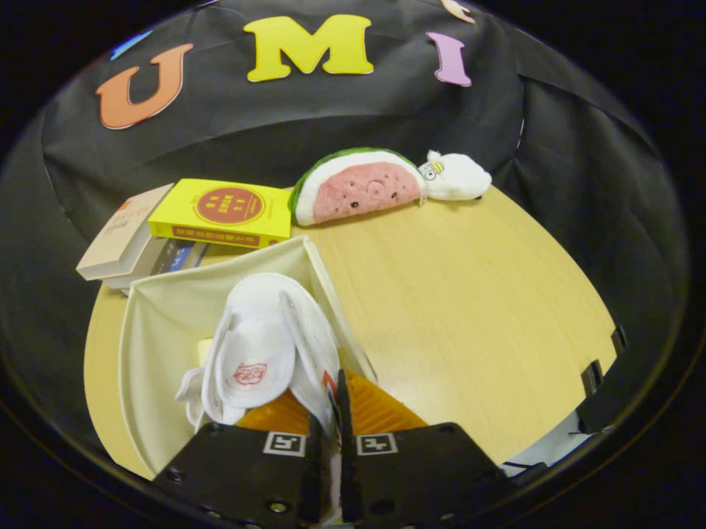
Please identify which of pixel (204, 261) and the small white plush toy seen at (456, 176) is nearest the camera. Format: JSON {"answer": "pixel (204, 261)"}
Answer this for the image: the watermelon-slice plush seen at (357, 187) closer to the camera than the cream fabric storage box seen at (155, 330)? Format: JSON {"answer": false}
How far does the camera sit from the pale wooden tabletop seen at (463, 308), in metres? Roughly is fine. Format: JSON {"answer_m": 0.34}
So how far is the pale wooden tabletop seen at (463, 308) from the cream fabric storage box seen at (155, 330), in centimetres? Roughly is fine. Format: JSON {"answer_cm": 42}
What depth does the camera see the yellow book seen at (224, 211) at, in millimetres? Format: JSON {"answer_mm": 379}
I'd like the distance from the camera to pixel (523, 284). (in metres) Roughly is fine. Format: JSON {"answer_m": 0.37}
